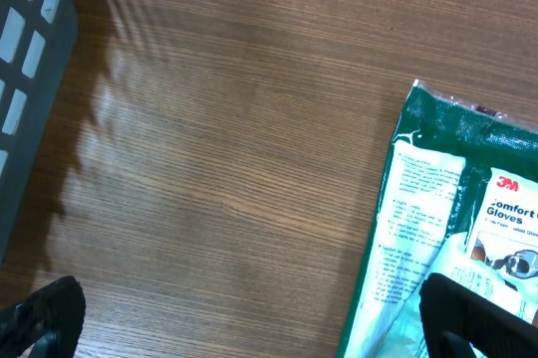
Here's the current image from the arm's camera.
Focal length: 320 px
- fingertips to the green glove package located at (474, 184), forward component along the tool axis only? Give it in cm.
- approx. 13.6 cm
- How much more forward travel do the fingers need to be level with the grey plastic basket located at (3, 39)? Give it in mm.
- approx. 109 mm
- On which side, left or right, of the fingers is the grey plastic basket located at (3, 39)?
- left
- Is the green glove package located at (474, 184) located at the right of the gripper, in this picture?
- yes
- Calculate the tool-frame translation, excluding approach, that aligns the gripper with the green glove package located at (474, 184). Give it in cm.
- 16.0 cm to the right; 3.3 cm down
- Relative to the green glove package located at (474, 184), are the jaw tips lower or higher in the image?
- lower
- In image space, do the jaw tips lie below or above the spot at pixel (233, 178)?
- below
